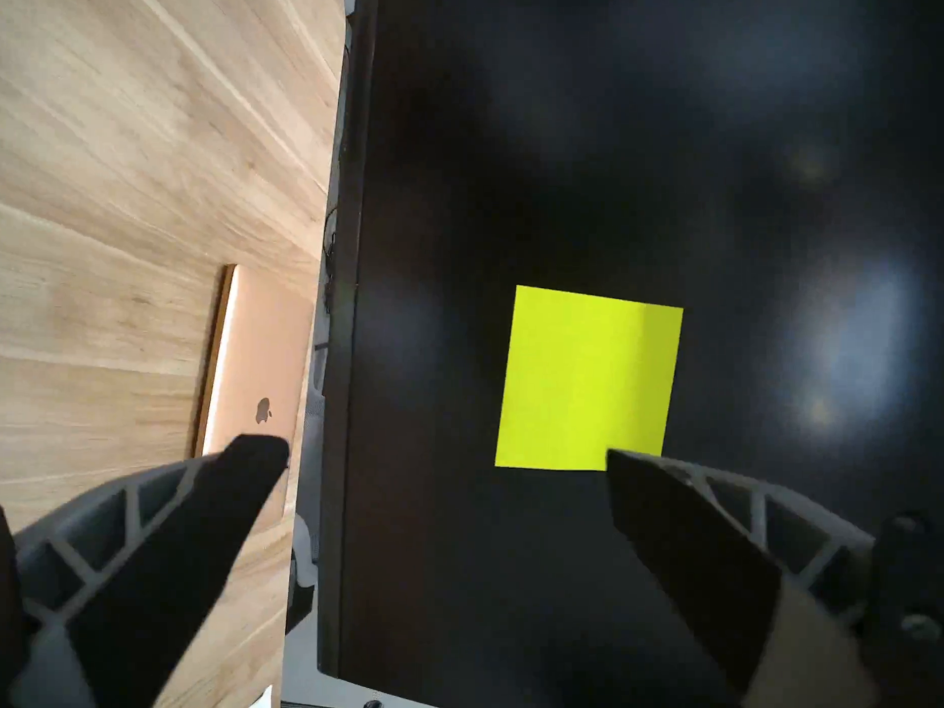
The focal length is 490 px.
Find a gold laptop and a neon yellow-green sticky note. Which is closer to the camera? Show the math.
Gold laptop: pixel (259, 384), depth ≈ 55.6 cm
Neon yellow-green sticky note: pixel (589, 380), depth ≈ 21.2 cm
Compare the depths: 21.2 < 55.6
Closer: neon yellow-green sticky note
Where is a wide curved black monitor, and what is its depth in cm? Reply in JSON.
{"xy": [712, 107], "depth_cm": 20.6}
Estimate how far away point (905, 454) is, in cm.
18.2
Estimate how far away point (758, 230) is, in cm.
20.2
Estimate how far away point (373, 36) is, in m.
0.243
